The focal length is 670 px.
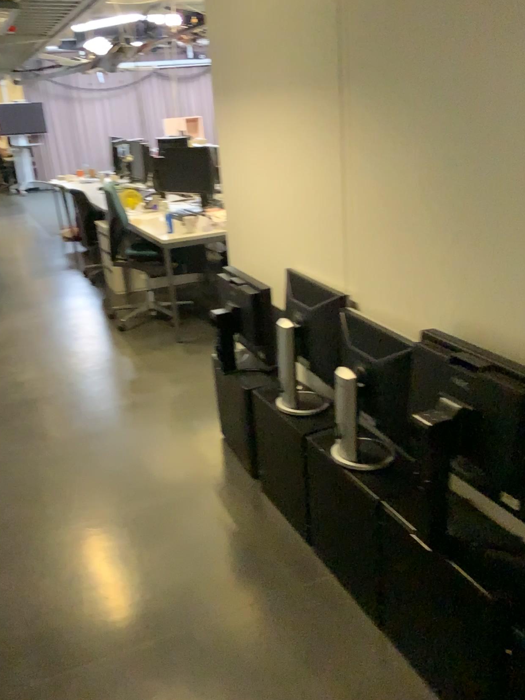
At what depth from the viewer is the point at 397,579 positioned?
6.13 feet

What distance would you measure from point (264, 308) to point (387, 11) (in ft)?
3.83

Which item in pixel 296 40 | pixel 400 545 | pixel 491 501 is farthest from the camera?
pixel 296 40

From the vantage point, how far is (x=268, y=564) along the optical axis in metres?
2.37

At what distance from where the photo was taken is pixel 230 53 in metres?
2.65

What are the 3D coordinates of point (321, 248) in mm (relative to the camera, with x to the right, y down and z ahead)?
(201, -344, 2291)

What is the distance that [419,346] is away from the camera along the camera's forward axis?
5.69ft

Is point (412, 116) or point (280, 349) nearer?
point (412, 116)

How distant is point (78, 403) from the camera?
3.83 metres

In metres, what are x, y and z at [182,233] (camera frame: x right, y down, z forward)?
(-0.58, -0.85, 4.89)

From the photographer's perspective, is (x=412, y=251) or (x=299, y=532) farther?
(x=299, y=532)

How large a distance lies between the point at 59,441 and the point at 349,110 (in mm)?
2238

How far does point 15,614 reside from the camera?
2211mm

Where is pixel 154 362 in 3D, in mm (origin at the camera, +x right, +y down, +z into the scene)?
(-703, 81, 4385)

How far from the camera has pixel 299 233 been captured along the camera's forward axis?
2412mm

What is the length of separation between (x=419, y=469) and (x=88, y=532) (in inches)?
60.3

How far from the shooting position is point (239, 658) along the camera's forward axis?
1961 mm

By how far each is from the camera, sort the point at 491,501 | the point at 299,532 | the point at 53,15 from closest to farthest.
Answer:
the point at 491,501
the point at 299,532
the point at 53,15

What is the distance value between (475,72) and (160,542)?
6.25ft

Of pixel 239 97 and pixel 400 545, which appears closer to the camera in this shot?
pixel 400 545

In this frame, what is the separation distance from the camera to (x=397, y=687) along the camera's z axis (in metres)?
1.82

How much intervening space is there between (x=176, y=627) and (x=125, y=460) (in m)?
1.18

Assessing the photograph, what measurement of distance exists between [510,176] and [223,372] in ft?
5.67
